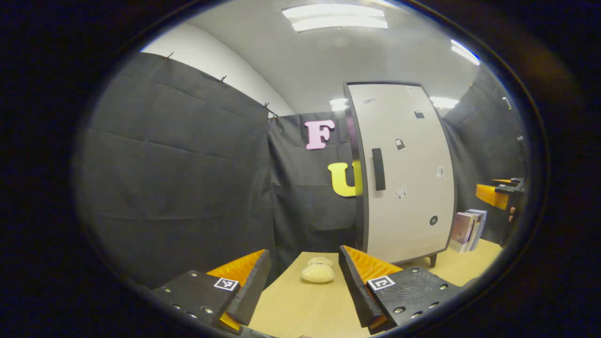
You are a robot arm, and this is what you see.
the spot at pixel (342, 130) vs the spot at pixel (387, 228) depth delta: 941 millimetres
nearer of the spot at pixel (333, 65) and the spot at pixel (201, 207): the spot at pixel (201, 207)
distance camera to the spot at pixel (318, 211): 1137 millimetres
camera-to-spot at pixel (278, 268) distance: 1061 millimetres
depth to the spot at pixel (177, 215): 513 millimetres
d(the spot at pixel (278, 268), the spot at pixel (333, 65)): 3166 millimetres
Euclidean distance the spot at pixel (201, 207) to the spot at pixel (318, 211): 840 millimetres
